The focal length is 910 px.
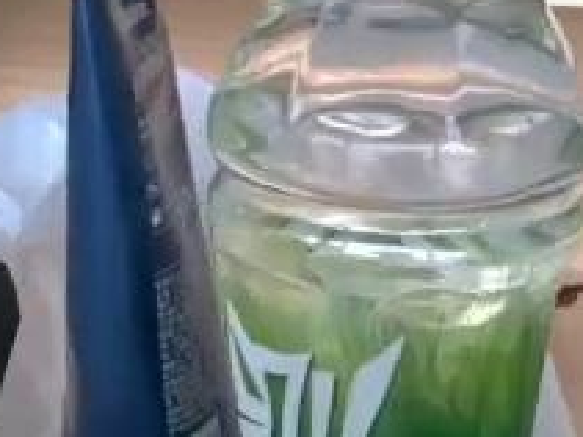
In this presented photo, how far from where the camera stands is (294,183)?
0.501 ft

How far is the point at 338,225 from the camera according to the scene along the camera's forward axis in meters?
0.15

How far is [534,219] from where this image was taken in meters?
0.15

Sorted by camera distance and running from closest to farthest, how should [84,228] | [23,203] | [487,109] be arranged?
[487,109] < [84,228] < [23,203]

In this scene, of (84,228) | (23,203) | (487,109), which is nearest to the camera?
(487,109)

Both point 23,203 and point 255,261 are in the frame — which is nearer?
point 255,261

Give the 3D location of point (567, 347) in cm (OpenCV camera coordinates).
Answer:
(14.2, 6.7, 45.9)

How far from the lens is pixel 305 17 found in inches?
6.21

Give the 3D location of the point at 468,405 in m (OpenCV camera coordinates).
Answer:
(0.031, 0.033, 0.157)

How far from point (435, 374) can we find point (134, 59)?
0.10 m

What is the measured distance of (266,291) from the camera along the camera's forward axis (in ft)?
0.51

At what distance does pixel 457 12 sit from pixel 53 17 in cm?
47.5

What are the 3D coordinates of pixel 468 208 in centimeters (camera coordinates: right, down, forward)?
(2.8, -0.1, 14.6)

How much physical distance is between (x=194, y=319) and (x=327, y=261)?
9.6 cm

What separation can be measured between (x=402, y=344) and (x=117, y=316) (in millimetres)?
102

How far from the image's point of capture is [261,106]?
15.6 cm

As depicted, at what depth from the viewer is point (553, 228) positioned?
0.15 meters

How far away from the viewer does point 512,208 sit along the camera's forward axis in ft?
0.48

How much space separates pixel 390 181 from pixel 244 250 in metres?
0.03

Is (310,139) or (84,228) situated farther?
(84,228)

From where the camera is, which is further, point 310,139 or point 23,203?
point 23,203

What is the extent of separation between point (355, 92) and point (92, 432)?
0.14m

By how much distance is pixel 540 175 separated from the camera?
0.15 m
